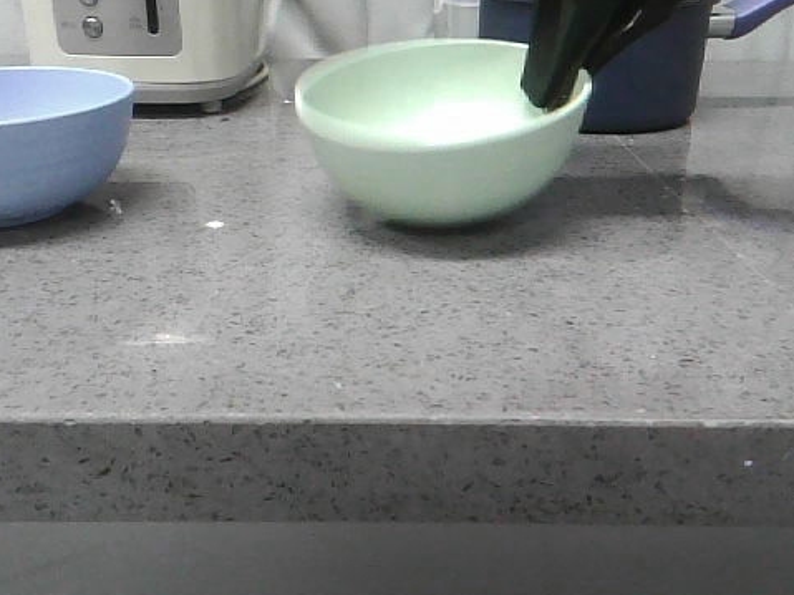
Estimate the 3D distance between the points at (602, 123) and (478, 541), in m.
0.340
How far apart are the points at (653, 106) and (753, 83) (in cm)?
37.3
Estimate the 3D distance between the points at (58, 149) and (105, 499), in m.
0.168
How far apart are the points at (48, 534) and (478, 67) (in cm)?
29.9
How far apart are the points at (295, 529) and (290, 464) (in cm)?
4.6
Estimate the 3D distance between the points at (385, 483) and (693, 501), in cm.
9.6
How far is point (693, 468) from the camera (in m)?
0.249
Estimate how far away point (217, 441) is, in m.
0.246
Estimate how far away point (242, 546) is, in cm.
28.6
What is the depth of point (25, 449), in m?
0.247
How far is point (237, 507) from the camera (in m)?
0.255
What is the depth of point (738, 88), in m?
0.844
